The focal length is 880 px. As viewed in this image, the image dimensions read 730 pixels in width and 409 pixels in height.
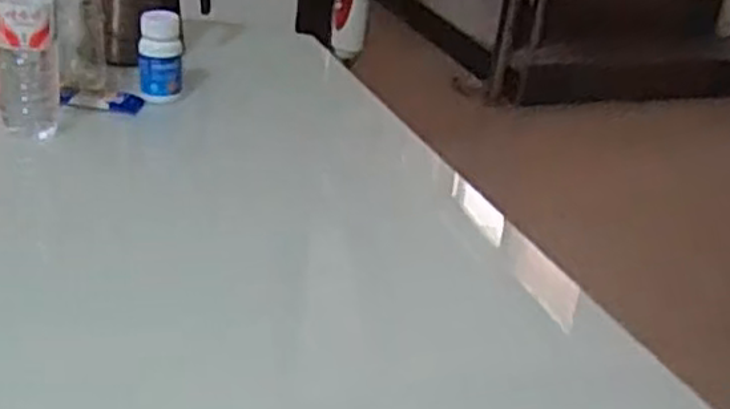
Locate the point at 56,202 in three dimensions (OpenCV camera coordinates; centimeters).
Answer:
(-39.2, -0.3, 108.6)

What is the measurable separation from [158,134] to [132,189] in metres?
0.090

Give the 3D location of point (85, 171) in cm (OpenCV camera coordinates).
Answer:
(-36.7, -4.3, 112.9)

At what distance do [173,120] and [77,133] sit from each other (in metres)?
0.177

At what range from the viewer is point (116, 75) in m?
1.204

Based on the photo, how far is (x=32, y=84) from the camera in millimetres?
904

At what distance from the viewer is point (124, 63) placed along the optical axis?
47.23 inches

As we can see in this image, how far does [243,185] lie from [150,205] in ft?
1.148

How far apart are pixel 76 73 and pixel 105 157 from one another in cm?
13.2

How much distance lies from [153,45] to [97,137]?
170mm

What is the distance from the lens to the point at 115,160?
117.8cm

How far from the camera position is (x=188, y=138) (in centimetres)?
129.2

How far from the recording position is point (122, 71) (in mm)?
1209

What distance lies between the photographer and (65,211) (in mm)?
1106

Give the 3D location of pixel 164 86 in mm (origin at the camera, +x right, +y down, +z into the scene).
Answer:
(-243, -143, 1054)

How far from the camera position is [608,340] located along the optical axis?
0.708 m

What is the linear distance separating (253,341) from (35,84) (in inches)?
14.67

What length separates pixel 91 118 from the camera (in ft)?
3.652
